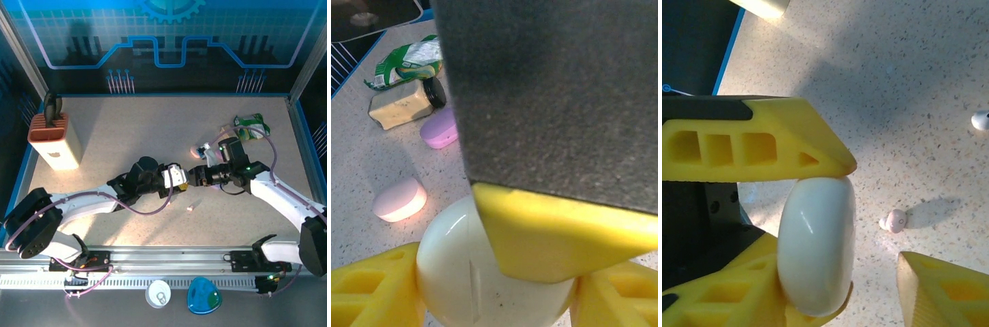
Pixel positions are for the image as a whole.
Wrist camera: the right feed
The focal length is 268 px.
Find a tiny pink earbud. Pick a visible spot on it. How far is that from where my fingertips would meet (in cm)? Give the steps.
Where the fingertips would meet: pixel (843, 265), depth ≈ 9.3 cm
Tiny pink earbud: pixel (896, 220), depth ≈ 23.0 cm
Forward = object depth - fingertip depth = 23.0 - 9.3 = 13.7 cm
Right of the fingertips ≈ 4.7 cm
Down from the fingertips ≈ 1.2 cm
Total distance = sqrt(forward^2 + right^2 + down^2) = sqrt(13.7^2 + 4.7^2 + 1.2^2) = 14.5 cm
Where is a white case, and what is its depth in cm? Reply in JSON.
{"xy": [817, 245], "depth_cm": 7.2}
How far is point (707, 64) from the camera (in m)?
0.642
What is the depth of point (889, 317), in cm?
23.5
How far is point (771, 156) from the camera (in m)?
0.086
